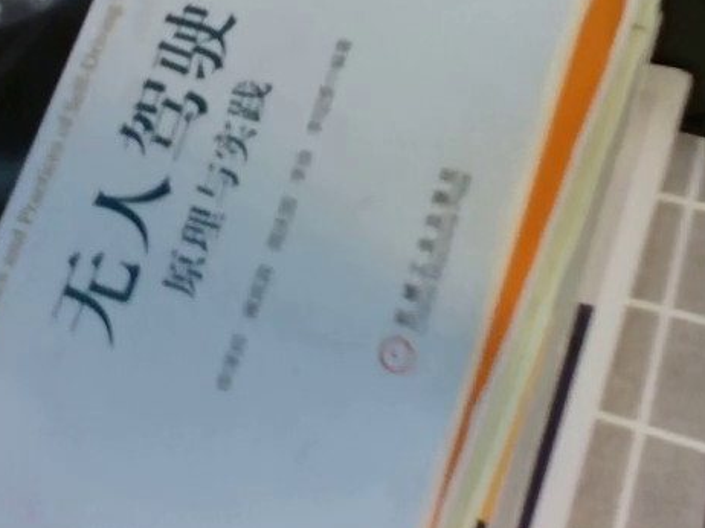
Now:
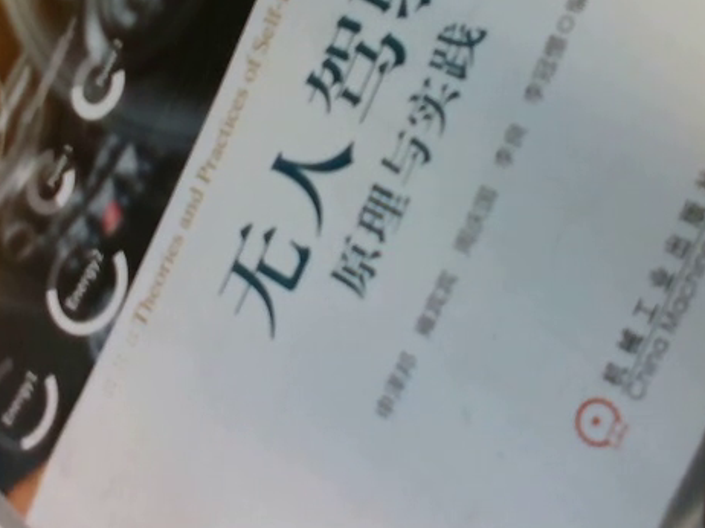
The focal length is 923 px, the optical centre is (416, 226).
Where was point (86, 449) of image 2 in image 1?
out of view
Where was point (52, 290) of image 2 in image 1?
out of view
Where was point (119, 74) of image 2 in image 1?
out of view
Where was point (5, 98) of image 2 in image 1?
out of view
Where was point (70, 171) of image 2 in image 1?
out of view
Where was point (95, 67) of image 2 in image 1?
out of view
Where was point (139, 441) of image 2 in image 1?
out of view
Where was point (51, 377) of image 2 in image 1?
out of view
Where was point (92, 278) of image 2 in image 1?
out of view
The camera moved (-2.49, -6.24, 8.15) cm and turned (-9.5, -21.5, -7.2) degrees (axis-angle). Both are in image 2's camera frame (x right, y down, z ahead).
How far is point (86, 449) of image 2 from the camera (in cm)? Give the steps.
In image 1: out of view, so can't triangulate
Depth by eye ≈ 19.1 cm
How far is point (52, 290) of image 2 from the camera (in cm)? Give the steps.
In image 1: out of view, so can't triangulate
Depth by eye ≈ 20.7 cm
